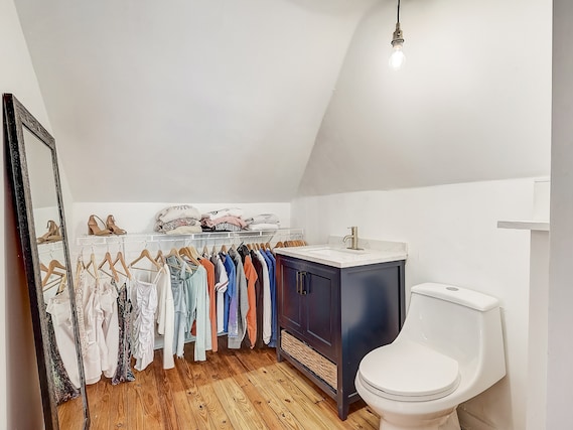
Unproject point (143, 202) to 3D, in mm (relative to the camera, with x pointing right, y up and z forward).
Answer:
(-1259, 105, 2552)

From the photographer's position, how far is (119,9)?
144cm

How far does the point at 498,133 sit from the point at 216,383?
7.58 ft

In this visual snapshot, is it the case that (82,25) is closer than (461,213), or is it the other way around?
(82,25)

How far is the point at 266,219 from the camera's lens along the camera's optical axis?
2826 mm

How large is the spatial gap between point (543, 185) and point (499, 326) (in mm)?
821

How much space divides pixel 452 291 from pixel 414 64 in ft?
4.16

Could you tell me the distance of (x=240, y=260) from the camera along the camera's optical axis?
2500 mm

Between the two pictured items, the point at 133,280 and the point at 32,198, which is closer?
the point at 32,198

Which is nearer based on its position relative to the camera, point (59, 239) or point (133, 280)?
point (59, 239)

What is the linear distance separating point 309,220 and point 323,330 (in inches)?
50.5

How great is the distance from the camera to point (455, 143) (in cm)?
171

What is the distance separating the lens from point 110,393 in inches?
76.6

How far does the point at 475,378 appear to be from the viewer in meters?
1.45

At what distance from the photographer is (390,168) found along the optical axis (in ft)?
7.00

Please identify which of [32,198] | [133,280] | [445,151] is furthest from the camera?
[133,280]

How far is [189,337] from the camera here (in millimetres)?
2693

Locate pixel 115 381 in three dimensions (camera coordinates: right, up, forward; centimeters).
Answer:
(-122, -118, 206)

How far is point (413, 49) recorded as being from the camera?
1.62 metres

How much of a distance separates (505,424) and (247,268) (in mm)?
1823

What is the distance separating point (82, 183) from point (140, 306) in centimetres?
103

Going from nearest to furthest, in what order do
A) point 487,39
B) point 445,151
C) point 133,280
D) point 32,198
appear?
point 32,198, point 487,39, point 445,151, point 133,280

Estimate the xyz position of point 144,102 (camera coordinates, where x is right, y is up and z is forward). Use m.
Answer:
(-0.92, 0.73, 1.88)
